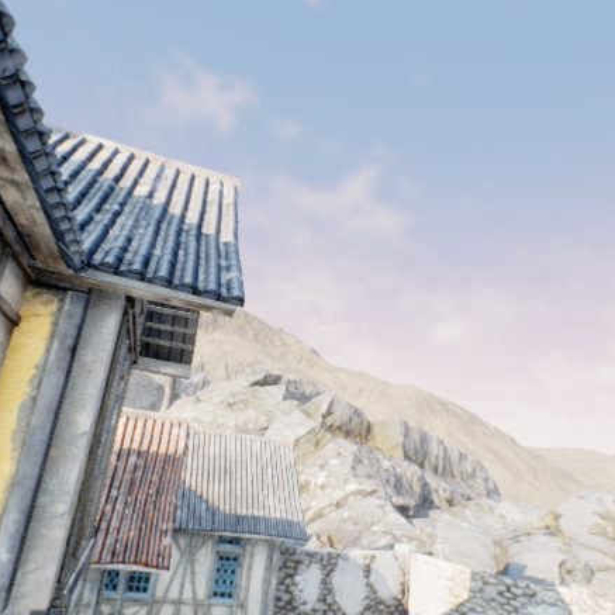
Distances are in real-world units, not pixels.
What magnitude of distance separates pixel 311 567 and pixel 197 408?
1316 inches

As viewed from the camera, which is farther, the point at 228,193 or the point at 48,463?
the point at 228,193

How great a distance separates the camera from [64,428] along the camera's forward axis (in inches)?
162

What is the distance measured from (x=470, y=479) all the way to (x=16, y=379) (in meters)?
44.7

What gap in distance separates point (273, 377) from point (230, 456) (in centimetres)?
3859

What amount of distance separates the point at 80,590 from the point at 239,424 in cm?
3883

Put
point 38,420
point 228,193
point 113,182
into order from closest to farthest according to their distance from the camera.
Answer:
point 38,420 < point 113,182 < point 228,193

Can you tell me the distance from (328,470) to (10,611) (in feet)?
88.2

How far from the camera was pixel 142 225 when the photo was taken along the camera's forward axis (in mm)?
5395

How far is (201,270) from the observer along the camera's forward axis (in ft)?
16.0

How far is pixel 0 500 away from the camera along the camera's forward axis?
371cm

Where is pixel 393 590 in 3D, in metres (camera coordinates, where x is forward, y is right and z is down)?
(16.21, 3.10, 10.46)

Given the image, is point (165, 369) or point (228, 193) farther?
point (165, 369)

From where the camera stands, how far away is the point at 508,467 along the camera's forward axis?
72.1 metres

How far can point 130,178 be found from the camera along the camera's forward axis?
6385mm

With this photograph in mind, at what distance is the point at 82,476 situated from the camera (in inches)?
168

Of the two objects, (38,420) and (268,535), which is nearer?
(38,420)

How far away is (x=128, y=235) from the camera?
493 centimetres

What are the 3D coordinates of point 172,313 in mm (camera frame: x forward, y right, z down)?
(8358, -2581, 130)

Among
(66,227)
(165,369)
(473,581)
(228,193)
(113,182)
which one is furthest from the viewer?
(473,581)

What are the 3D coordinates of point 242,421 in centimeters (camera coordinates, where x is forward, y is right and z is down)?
(4358, -656, 1139)

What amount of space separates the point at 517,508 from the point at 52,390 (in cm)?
2936

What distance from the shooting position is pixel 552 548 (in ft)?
56.7
